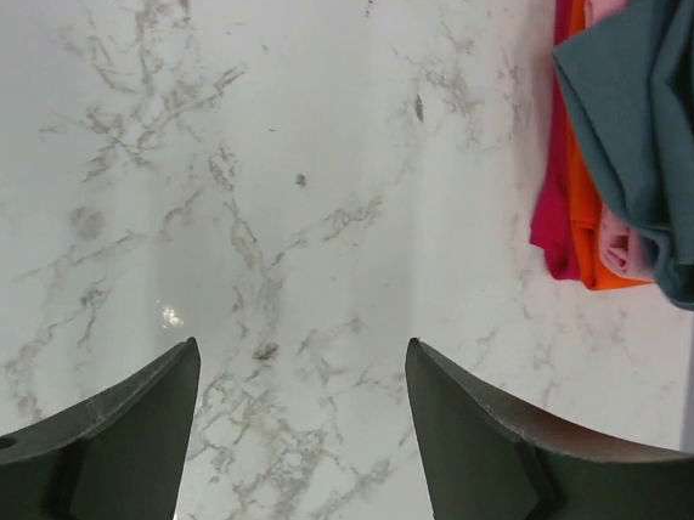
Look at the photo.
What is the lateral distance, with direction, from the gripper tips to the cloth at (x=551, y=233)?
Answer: 150mm right
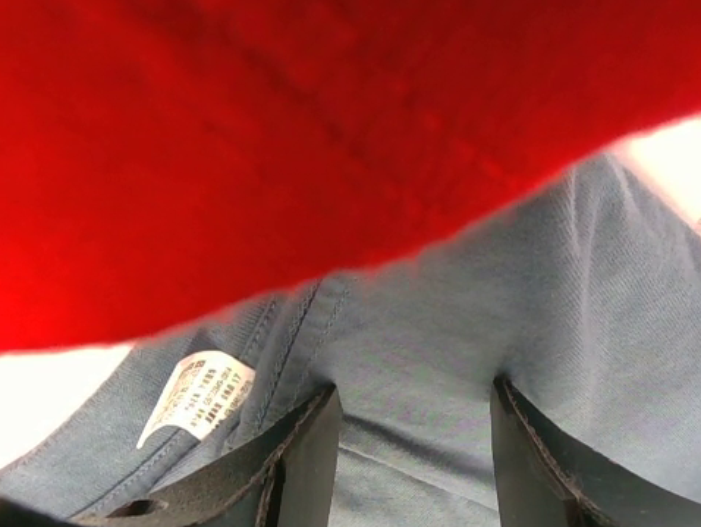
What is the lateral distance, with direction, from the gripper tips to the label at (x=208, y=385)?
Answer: 48mm left
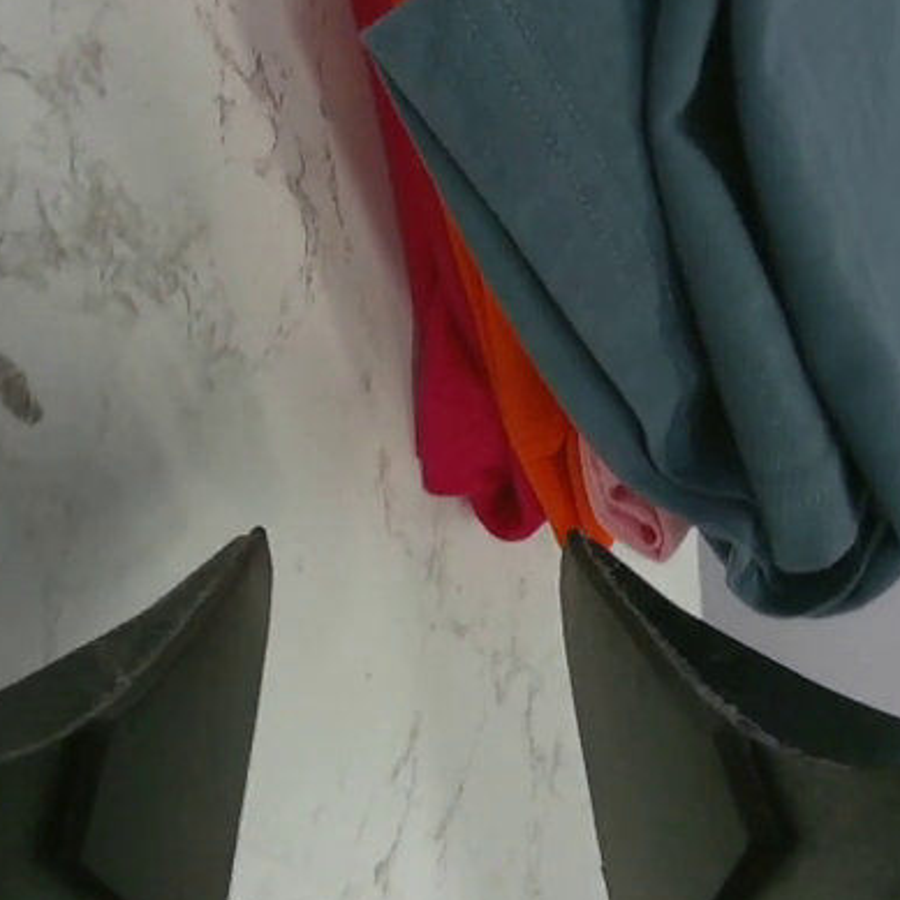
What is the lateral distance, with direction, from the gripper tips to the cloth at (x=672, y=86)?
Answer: 44mm right
